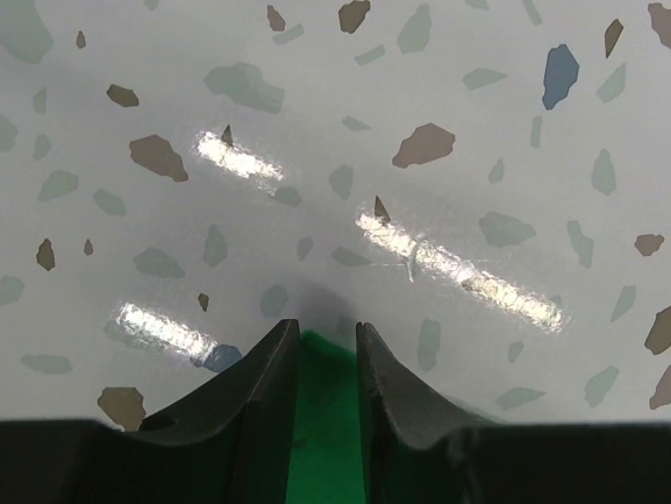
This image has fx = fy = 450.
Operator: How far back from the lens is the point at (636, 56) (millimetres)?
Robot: About 154 millimetres.
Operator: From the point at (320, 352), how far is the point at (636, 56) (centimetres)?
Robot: Roughly 15.3 centimetres in a straight line.
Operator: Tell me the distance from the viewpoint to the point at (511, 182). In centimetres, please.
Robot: It's roughly 15.8 centimetres from the lens.
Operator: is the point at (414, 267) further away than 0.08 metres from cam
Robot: yes
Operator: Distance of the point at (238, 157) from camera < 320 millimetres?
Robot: yes
